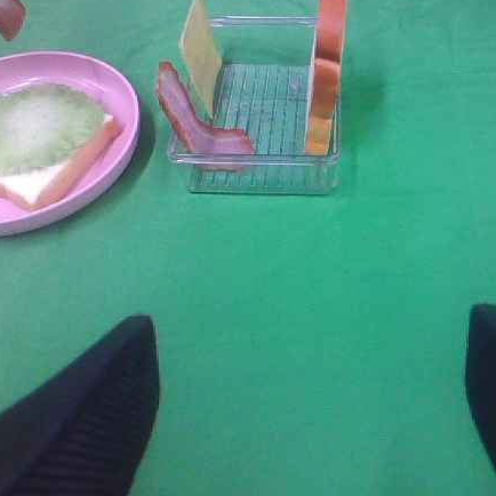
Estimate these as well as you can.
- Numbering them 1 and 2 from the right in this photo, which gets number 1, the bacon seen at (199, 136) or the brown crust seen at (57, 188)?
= the bacon
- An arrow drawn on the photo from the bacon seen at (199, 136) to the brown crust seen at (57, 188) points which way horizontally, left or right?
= left
